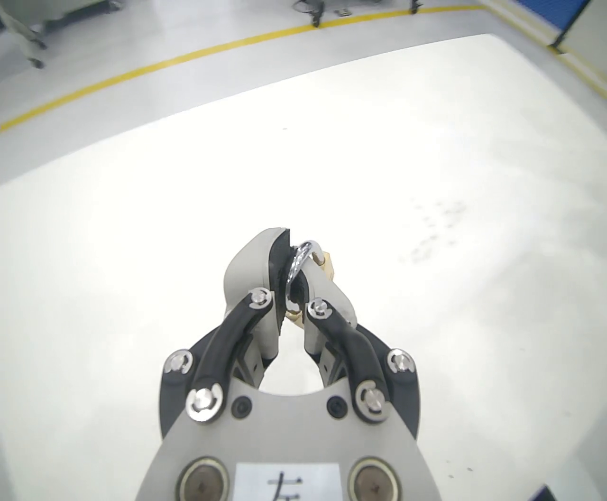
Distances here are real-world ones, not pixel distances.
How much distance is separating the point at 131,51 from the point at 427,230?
2.404 m

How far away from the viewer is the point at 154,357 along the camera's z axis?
0.692 ft

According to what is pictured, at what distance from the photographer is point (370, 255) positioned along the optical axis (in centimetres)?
25.3

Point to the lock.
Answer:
(328, 266)

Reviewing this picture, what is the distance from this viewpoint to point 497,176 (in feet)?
0.982

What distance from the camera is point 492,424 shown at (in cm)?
20.3

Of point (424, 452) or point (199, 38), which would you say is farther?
point (199, 38)

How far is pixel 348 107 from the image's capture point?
1.085 ft

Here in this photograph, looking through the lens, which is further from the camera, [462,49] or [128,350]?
[462,49]

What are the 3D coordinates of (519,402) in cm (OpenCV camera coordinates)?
(23.0, 15.6, 21.0)

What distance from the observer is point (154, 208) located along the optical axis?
0.262 metres

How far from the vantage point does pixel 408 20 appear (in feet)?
5.843

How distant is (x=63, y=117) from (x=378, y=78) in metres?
1.946

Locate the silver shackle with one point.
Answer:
(303, 252)

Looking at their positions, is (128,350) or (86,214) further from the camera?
(86,214)

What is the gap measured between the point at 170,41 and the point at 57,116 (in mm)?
987

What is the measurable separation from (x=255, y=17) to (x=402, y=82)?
7.265ft

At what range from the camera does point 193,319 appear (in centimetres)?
22.4

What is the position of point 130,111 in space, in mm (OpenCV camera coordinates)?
(-1023, -862, 1336)
